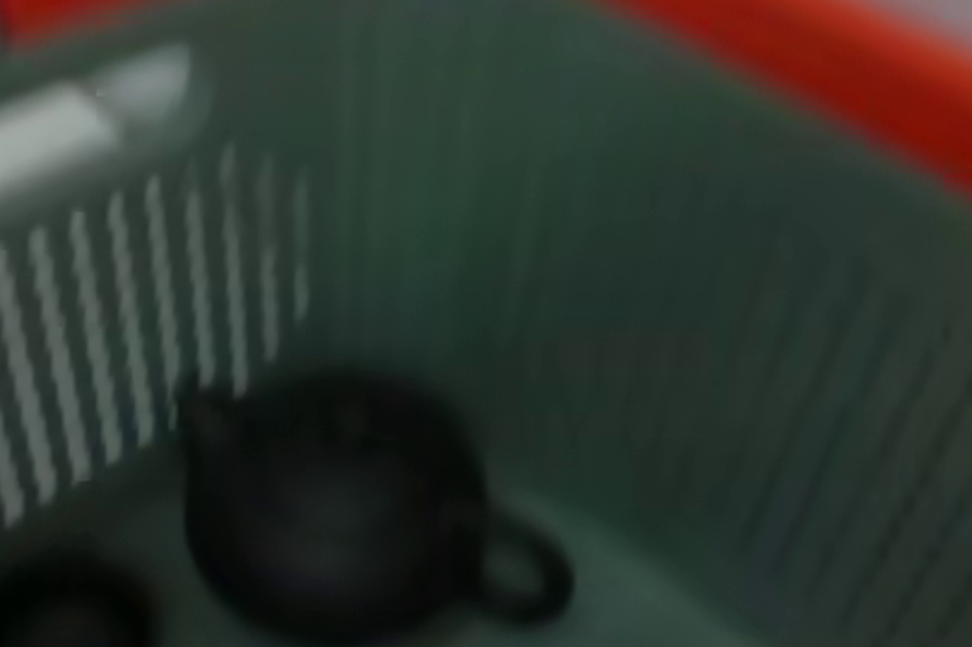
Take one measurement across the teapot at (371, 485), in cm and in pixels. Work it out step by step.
Physical span: about 6.9 cm
Opposite edges: (359, 374), (389, 637)
Span in the image = sqrt((389 - 359)^2 + (637 - 374)^2) = 265 px
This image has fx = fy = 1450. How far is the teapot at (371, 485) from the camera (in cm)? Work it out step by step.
Depth = focal length * physical span / span in the image = 1450 * 6.9 / 265 = 37.8 cm
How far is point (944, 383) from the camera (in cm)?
30.5
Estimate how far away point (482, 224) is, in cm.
37.1
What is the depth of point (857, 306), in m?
0.311
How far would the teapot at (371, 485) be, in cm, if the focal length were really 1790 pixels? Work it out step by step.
Depth = focal length * physical span / span in the image = 1790 * 6.9 / 265 = 46.6 cm
